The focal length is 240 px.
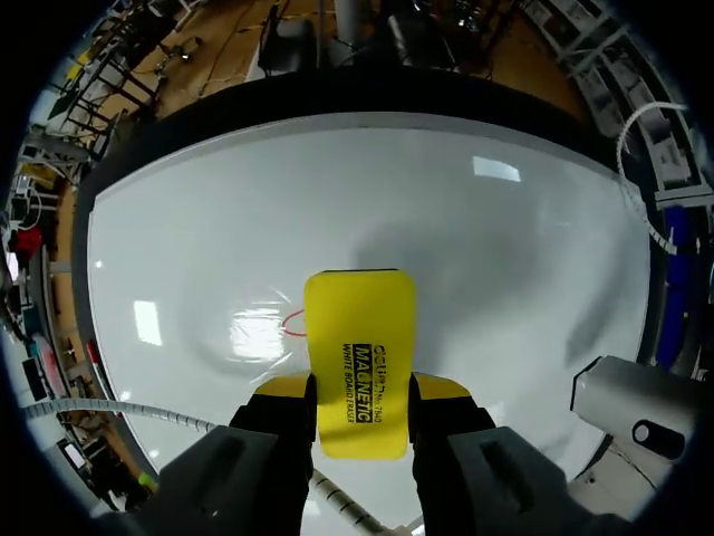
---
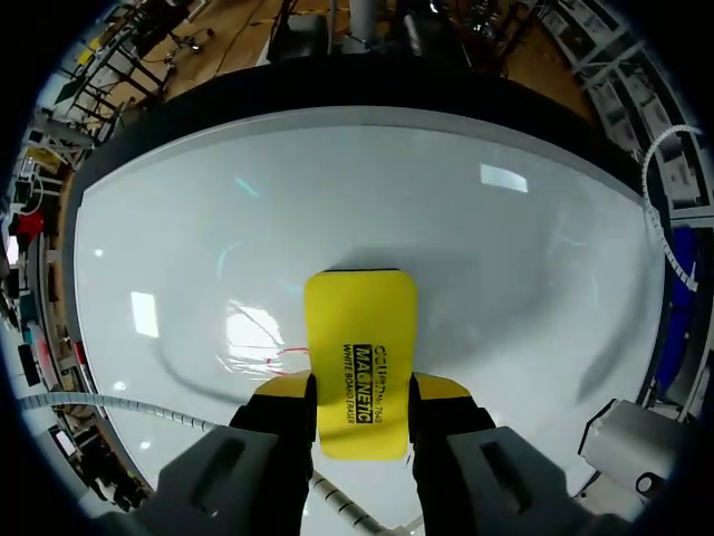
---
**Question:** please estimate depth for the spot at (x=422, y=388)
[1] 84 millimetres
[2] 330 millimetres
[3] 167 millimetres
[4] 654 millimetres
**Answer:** 1

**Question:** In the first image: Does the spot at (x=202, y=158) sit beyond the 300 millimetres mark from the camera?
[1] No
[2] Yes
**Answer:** 1

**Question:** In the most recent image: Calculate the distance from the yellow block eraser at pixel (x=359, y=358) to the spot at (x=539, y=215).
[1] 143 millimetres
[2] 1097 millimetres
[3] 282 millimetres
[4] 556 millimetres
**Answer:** 1

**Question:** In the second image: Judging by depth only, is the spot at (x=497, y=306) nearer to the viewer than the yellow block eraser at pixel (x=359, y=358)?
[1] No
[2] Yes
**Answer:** 1

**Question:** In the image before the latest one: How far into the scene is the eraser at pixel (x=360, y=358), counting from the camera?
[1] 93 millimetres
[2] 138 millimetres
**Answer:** 1

